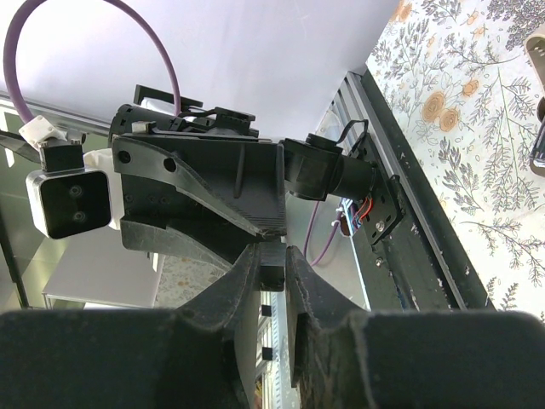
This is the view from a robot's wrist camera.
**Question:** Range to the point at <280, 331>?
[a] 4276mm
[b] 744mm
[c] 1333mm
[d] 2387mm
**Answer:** [b] 744mm

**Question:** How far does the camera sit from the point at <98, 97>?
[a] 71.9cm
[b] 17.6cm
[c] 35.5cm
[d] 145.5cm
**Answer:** [a] 71.9cm

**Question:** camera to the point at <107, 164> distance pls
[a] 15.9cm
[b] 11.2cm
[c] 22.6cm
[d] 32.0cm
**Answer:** [c] 22.6cm

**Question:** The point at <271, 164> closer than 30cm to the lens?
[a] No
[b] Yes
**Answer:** [b] Yes

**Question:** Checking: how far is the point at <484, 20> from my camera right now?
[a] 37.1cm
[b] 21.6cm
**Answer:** [a] 37.1cm

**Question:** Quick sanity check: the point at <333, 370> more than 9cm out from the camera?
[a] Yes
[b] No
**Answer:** [b] No

